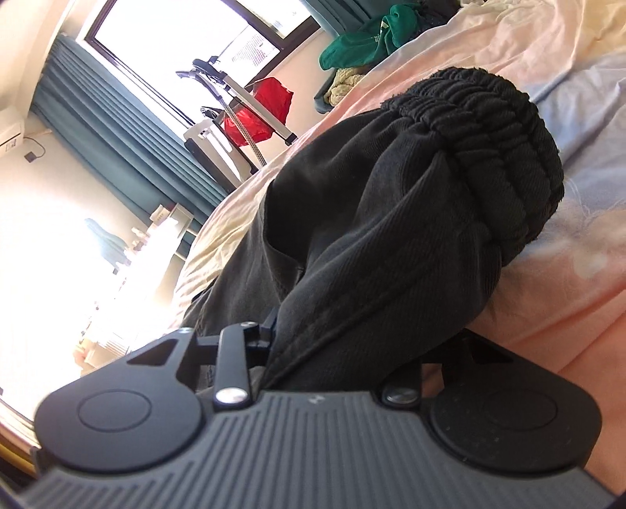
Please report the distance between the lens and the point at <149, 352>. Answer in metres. Around 0.074 metres.
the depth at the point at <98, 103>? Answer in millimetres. Its depth is about 1452 millimetres.
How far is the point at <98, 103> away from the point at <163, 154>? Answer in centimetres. About 70.6 centimetres.
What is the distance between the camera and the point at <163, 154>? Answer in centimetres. I'd estimate 173.6 centimetres.
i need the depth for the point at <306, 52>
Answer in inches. About 59.1 inches from the camera.
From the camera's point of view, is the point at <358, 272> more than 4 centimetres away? Yes.
